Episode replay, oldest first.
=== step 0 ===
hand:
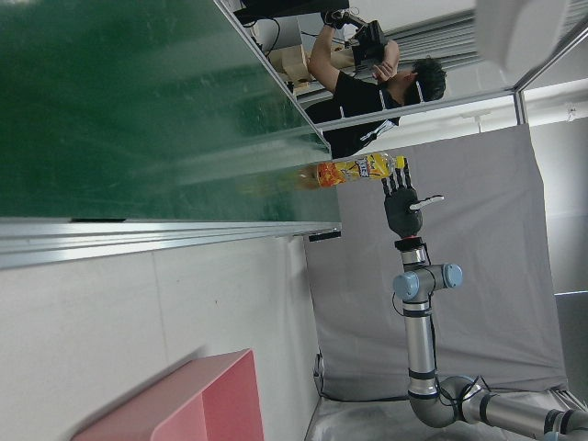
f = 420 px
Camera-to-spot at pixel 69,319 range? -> Maybe 47.3 cm.
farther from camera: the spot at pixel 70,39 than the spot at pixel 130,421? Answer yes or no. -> No
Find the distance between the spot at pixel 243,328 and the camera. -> Approximately 99.0 cm.
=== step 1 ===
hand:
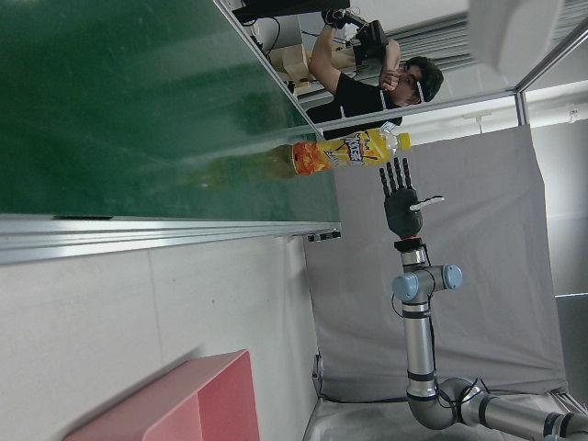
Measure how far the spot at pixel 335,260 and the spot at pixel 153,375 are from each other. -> The distance is about 121.0 cm.
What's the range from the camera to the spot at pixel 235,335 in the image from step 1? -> It's roughly 94.2 cm from the lens.
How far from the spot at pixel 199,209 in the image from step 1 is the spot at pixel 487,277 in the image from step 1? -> Roughly 154.5 cm.
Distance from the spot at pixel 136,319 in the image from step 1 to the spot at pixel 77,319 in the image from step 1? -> It's about 11.6 cm.
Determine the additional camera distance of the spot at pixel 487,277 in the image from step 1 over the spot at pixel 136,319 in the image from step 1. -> 104.6 cm farther.
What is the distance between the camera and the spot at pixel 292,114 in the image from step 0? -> That's 88.9 cm.
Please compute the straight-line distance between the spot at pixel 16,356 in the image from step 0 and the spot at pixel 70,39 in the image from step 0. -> It comes to 32.4 cm.
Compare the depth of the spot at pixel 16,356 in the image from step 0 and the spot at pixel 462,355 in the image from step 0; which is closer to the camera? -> Pretty sure it's the spot at pixel 16,356 in the image from step 0.
